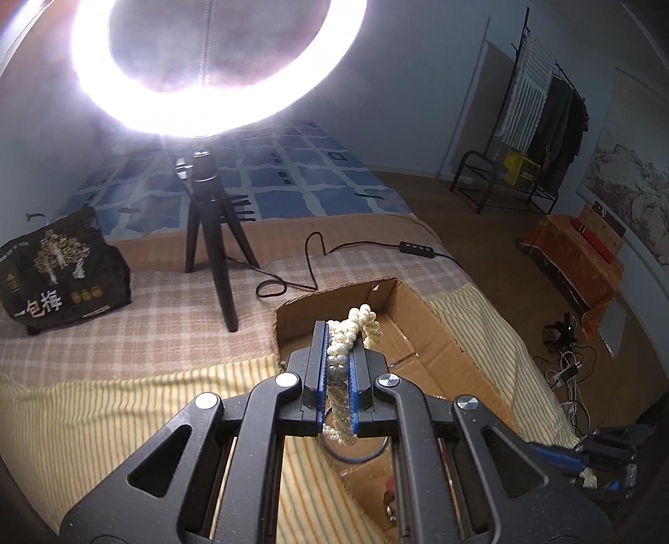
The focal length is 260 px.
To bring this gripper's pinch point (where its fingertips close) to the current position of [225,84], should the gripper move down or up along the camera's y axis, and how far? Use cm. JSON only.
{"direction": "up", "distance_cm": 18.4}

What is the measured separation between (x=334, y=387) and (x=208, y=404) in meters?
0.056

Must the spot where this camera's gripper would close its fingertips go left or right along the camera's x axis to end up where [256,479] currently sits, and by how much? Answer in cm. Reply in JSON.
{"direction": "left", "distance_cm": 1.7}

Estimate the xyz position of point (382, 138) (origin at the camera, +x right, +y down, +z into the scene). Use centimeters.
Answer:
(32.2, -85.7, 159.5)

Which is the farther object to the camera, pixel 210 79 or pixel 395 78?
pixel 395 78

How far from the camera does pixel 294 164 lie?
2.432 ft

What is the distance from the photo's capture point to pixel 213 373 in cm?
22.9

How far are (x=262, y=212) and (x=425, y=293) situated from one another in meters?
0.349

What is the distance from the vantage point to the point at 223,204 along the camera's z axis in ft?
0.850

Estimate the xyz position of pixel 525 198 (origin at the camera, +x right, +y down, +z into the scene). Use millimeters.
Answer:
(2171, -746, 2290)

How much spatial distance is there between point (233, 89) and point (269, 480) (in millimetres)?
243

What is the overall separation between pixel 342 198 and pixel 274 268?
0.311m

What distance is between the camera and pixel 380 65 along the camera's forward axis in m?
1.210

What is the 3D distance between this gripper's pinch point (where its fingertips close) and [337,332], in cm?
1.6

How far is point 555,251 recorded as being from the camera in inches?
43.88

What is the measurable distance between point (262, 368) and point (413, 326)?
0.601 ft

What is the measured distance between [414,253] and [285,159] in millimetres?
529

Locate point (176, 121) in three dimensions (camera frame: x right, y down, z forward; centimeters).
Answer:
(-13.4, -12.1, 16.3)

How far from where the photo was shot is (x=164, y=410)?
186mm

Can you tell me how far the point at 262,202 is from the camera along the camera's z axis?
540 mm

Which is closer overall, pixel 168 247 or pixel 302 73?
pixel 302 73

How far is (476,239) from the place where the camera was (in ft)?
4.282

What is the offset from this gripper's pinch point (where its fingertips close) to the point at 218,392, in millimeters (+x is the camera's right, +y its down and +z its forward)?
(-119, 95, 89)

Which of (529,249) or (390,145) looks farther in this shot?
(390,145)

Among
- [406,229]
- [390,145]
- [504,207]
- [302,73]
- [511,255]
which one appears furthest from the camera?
[504,207]

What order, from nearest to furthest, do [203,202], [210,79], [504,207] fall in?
1. [210,79]
2. [203,202]
3. [504,207]

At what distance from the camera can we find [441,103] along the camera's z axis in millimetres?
1486
